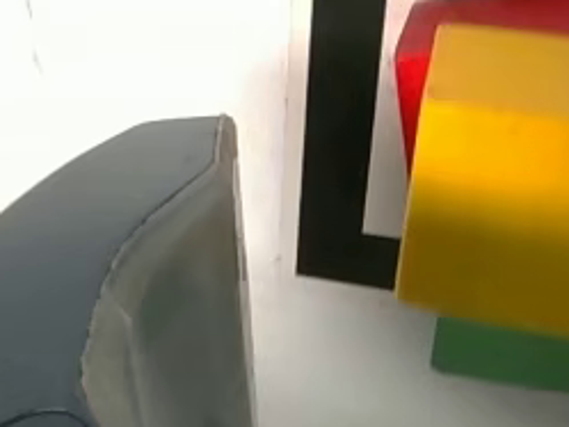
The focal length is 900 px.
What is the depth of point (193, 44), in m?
0.235
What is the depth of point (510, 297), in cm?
15.3
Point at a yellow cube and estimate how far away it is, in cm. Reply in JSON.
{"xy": [535, 181], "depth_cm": 14.2}
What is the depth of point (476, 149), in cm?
14.2
